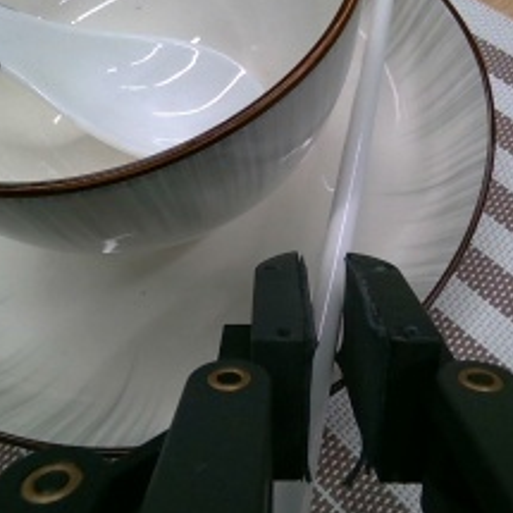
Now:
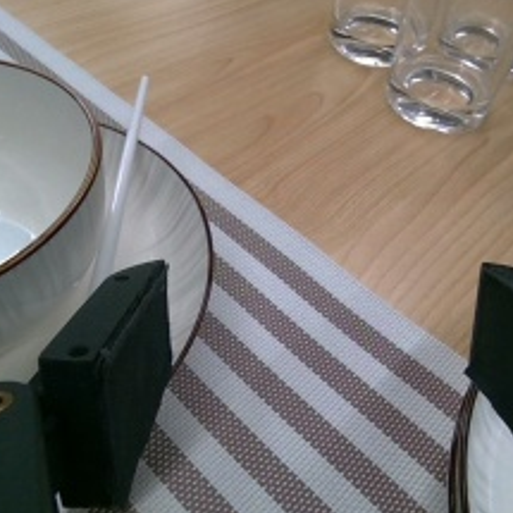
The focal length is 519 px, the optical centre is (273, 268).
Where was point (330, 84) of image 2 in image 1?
out of view
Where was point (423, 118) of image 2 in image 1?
out of view
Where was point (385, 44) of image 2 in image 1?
out of view
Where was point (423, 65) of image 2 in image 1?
out of view
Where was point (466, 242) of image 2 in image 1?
out of view
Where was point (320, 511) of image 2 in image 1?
out of view
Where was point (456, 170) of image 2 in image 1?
out of view
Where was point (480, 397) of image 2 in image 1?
out of view
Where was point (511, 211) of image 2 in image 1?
out of view
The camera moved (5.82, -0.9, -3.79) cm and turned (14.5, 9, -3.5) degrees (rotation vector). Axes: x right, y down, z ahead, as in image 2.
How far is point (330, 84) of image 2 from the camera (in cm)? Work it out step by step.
Same point in image 1: out of view, so can't triangulate
Estimated depth ≈ 33.0 cm
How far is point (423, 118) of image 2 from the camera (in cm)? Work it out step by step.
Same point in image 1: out of view, so can't triangulate
Estimated depth ≈ 30.5 cm
